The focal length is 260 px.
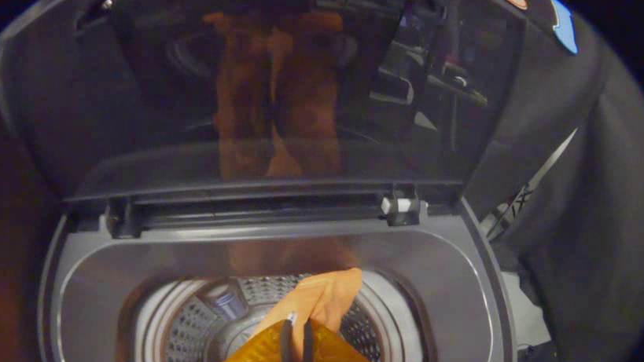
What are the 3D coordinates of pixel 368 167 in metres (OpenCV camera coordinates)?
(0.033, -0.012, 0.183)

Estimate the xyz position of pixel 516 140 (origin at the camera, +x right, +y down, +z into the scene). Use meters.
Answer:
(0.455, -0.136, 0.474)

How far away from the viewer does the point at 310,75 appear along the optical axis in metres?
0.130

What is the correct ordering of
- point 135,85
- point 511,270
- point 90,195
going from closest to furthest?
point 135,85
point 90,195
point 511,270

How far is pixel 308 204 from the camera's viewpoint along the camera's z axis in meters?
0.194

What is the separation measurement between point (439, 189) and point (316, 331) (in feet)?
0.532

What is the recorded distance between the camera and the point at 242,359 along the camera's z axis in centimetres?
7.8

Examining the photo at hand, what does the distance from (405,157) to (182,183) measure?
161 mm

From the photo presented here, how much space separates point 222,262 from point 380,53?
7.99 inches

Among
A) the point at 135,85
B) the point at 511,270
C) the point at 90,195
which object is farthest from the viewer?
the point at 511,270

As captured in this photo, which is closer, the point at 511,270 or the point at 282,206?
the point at 282,206

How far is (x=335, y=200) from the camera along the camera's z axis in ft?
0.649

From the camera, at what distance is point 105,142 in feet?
0.410

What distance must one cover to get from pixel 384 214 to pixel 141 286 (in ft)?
0.751

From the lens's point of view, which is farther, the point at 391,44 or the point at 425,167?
the point at 425,167

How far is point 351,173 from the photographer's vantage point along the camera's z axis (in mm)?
185

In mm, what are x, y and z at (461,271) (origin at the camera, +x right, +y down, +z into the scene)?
(115, 78, 175)

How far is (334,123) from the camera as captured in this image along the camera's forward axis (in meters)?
0.155

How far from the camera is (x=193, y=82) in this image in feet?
0.388

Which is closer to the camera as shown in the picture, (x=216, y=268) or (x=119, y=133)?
(x=119, y=133)

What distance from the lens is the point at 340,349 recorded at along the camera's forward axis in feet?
0.295

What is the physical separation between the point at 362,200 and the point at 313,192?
1.62 inches
